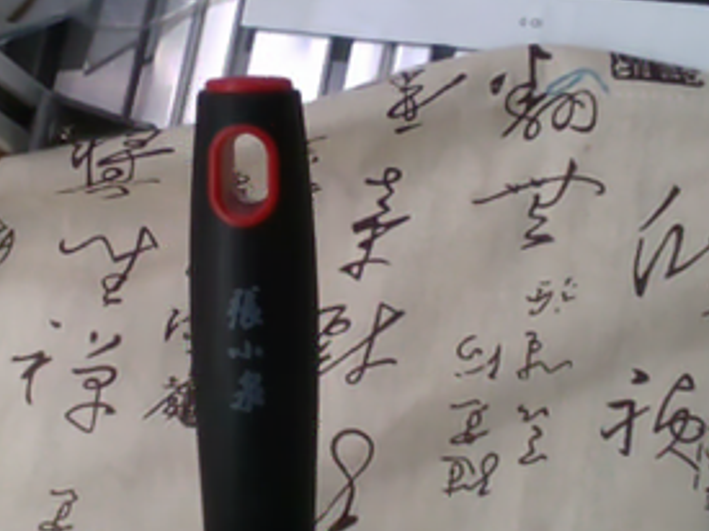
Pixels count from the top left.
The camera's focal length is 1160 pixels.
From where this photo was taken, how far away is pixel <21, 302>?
44.9 cm.
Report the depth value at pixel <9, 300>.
45.0 cm.
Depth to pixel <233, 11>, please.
46.7 cm.
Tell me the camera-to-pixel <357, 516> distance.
41.6 cm.
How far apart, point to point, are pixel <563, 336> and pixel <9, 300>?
21.2 cm.
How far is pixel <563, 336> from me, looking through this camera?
41.4 cm.
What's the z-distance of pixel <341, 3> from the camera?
46.0 cm.
